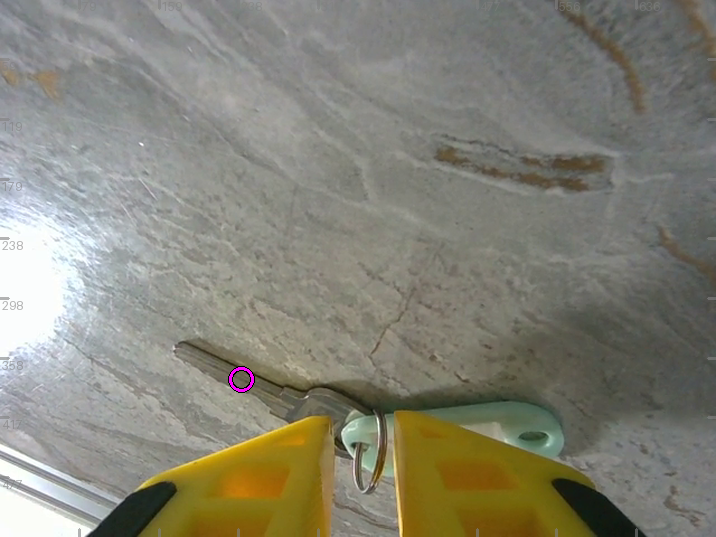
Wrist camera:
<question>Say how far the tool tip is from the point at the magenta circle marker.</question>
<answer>3.3 centimetres.</answer>
